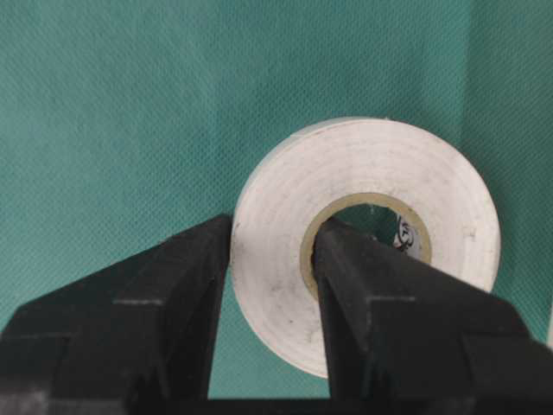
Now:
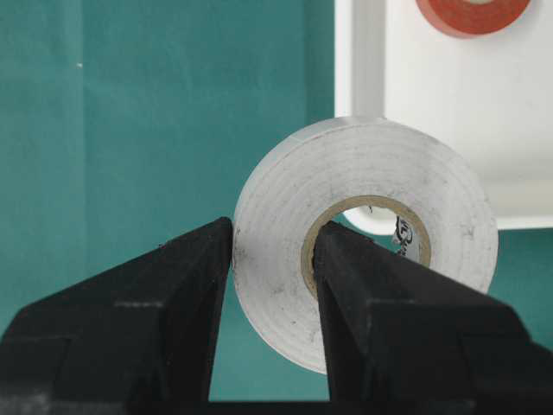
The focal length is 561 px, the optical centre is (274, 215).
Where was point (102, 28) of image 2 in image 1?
[32, 19]
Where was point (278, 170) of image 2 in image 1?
moved
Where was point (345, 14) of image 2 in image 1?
out of view
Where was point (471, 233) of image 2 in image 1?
moved
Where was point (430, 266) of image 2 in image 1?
moved
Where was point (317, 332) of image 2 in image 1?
moved
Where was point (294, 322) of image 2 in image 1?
moved
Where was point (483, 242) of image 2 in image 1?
moved
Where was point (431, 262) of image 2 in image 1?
moved
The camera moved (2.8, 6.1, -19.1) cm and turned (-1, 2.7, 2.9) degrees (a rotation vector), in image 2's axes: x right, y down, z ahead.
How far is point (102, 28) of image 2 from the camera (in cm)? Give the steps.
Same point in image 1: (32, 19)
Lens distortion: small
Without the rotation = (32, 19) rotated by (1, -2.7, -2.9) degrees = (-12, 17)
Shift in x = -12 - 102 = -114 px
Pixels from centre = -12 - 274 = -286 px
Depth = (focal length · move right - pixels from centre · move ahead) / shift = (561 · 2.8 - (-286) · (-19.1)) / (-114) = (1570.8 - 5462.6) / (-114) = -3891.8 / (-114) = 34.1 cm
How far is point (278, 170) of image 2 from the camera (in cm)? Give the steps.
Same point in image 1: it moved, so can't triangulate
Depth ≈ 13.7 cm
